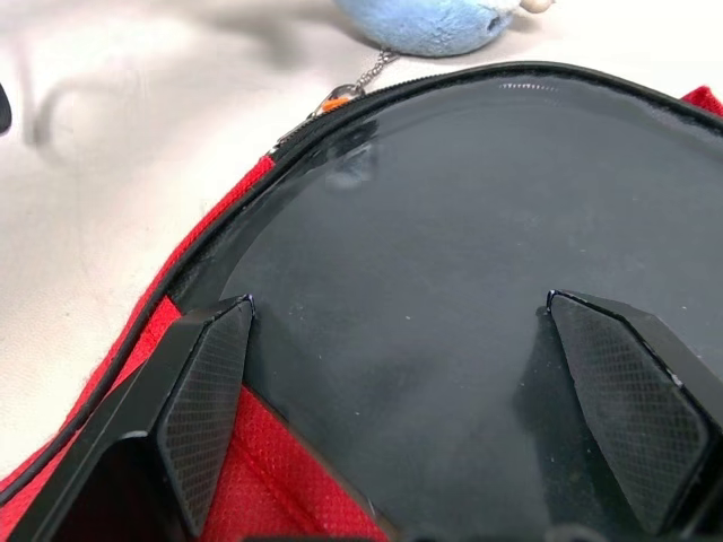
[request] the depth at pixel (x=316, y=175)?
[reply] About 12.8 cm.
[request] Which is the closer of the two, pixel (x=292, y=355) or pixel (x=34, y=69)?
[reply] Looks like pixel (x=292, y=355).
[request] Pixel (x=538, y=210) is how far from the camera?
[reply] Roughly 12.3 cm from the viewpoint.
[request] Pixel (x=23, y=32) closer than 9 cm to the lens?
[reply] no
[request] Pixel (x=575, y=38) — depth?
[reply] Close to 20.0 cm.
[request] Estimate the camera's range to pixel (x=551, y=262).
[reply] Looks like 11.4 cm.
